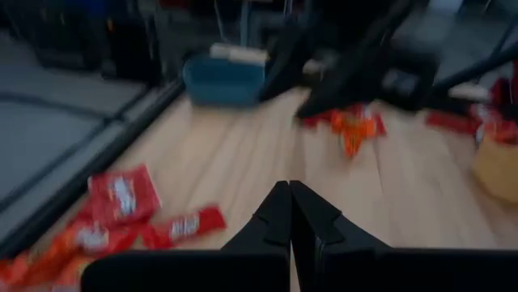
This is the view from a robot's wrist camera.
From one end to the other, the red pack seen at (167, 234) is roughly 3.5 inches.
